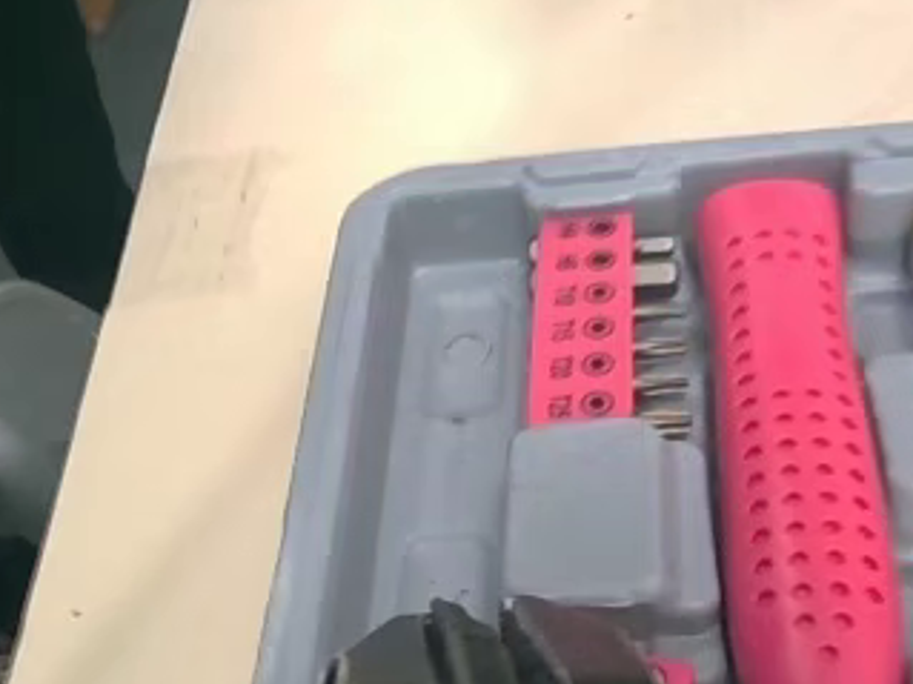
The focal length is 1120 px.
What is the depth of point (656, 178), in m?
0.19
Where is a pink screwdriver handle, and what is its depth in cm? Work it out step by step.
Position in the image: (811, 553)
Endpoints: (724, 492), (877, 472)
Span in the image = sqrt((877 - 724)^2 + (492 - 472)^2) = 154 px
True span: about 2.0 cm
Distance = focal length * true span / span in the image = 1120 * 2.0 / 154 = 14.5 cm
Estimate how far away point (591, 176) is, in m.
0.19
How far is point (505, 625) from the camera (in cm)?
8.7
